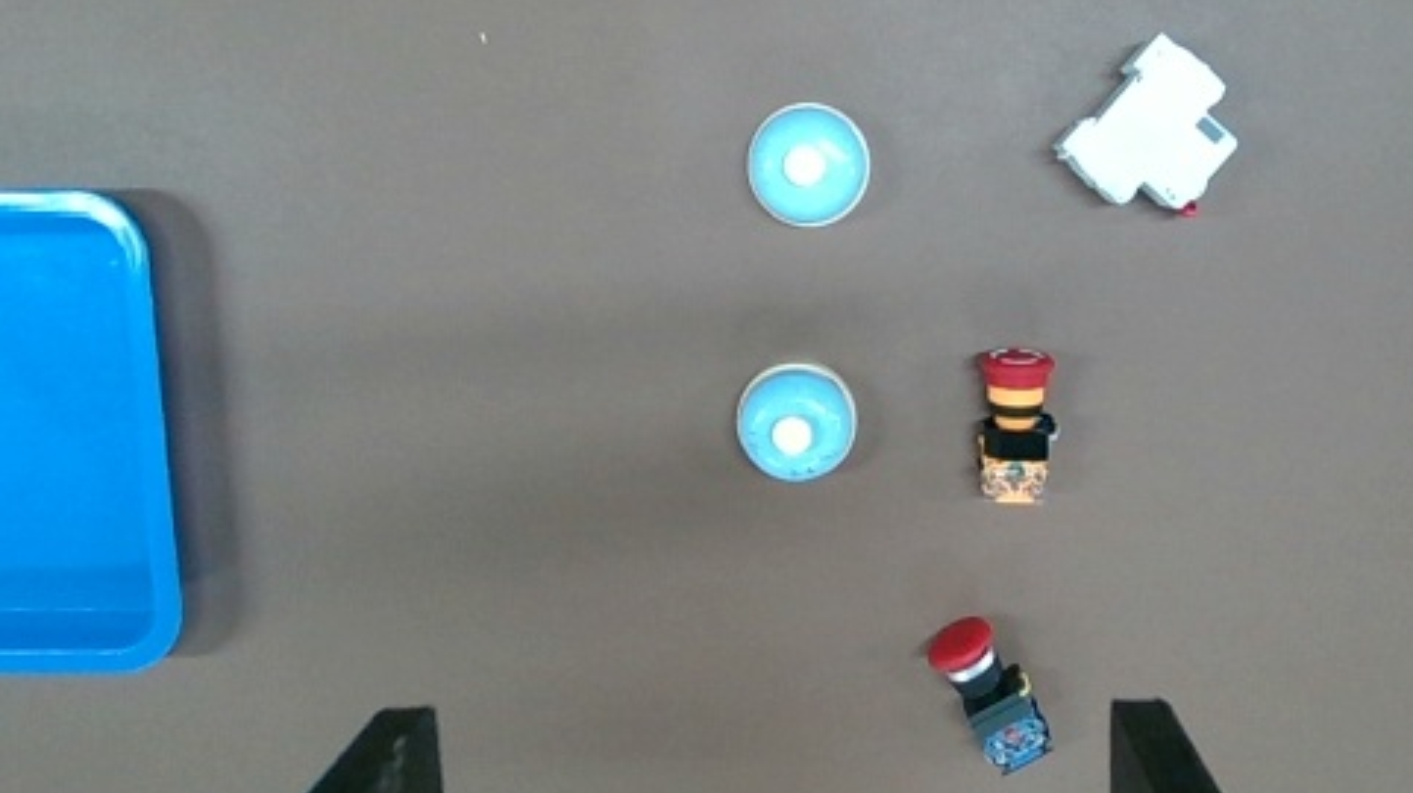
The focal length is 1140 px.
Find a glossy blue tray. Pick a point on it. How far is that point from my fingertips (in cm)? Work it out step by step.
Where the fingertips would meet: pixel (775, 723), depth: about 16.4 cm
Glossy blue tray: pixel (36, 468), depth: about 63.3 cm
Forward = object depth - fingertip depth = 63.3 - 16.4 = 46.9 cm
Right of the fingertips: about -44.7 cm
Down from the fingertips: about 2.9 cm
Straight-line distance = sqrt(forward^2 + right^2 + down^2) = sqrt(46.9^2 + (-44.7)^2 + 2.9^2) = 64.9 cm
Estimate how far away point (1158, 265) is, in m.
0.599
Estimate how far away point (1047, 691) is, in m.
0.632
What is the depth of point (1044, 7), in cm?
58.4
